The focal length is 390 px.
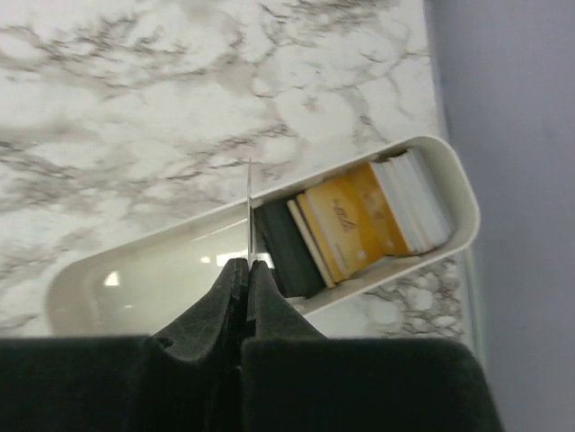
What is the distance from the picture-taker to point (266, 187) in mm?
372

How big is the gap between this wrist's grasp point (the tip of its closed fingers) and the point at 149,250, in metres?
0.22

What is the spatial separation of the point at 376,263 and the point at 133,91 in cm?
27.6

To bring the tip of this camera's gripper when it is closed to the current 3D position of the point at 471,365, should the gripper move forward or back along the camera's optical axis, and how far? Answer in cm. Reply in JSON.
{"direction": "back", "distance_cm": 11.5}

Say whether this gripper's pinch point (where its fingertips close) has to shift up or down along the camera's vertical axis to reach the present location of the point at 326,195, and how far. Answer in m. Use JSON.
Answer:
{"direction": "up", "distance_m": 0.038}

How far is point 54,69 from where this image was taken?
1.110ft

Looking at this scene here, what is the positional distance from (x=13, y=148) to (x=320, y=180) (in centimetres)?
27.1

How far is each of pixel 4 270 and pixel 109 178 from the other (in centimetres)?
11.4

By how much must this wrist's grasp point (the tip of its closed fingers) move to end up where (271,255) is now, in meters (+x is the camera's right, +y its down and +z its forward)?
(0.000, 0.015, 0.197)

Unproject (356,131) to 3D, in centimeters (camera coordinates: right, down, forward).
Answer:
(6.9, -8.6, 40.2)

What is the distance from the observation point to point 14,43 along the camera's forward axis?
33.3cm

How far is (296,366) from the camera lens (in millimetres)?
32

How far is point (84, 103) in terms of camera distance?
34.1 centimetres

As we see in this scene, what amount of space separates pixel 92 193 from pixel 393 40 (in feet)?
1.13

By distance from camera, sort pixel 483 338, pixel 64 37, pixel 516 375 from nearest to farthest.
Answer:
1. pixel 64 37
2. pixel 516 375
3. pixel 483 338

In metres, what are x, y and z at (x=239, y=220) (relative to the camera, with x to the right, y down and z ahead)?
(-0.045, 0.004, 0.362)

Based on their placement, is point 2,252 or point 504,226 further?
point 504,226

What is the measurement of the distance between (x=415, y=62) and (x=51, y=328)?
43.9 cm

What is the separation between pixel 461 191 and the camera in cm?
34.0

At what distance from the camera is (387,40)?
1.391 feet

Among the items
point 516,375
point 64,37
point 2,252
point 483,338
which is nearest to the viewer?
point 2,252

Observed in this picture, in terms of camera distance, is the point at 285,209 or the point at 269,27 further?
the point at 269,27

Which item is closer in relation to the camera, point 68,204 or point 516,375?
point 68,204

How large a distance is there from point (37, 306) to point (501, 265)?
0.43 meters

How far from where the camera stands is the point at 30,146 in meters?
0.33

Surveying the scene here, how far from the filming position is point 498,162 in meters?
0.39

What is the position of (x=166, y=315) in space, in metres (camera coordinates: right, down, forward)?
(-0.107, 0.087, 0.336)
